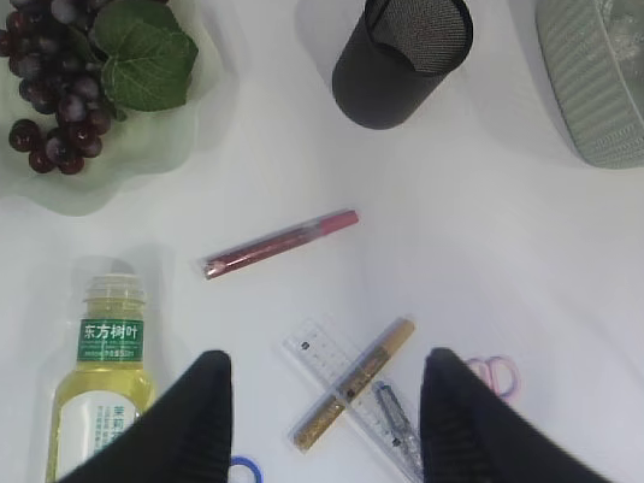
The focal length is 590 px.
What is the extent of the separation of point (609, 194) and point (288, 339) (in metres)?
0.33

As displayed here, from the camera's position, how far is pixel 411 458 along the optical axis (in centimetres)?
45.9

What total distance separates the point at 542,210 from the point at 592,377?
5.95 inches

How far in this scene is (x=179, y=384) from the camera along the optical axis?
10.1 cm

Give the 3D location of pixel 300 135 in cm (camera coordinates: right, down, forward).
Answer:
(-1.8, -9.0, 49.9)

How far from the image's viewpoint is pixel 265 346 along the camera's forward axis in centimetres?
45.7

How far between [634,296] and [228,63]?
1.367 feet

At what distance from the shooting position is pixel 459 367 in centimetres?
10.9

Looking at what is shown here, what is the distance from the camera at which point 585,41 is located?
1.641ft

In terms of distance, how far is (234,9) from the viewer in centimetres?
50.8

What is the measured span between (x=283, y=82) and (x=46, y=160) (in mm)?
199

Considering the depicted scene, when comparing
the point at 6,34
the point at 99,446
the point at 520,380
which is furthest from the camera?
the point at 520,380

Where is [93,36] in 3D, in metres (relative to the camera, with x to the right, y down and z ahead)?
(-0.156, -0.139, 0.403)

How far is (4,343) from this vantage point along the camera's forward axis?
41.5cm

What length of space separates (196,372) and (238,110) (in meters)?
0.41

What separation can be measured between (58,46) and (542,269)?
0.43 meters

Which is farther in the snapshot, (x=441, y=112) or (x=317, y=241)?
(x=441, y=112)

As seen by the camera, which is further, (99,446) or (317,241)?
(317,241)

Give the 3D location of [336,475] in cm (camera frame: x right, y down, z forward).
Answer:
(1.1, 17.6, 45.1)

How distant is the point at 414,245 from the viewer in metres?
0.50

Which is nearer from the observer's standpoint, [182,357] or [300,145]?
[182,357]

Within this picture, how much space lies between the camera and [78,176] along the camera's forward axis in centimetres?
44.1

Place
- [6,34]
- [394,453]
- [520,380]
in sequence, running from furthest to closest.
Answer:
[520,380] > [394,453] > [6,34]
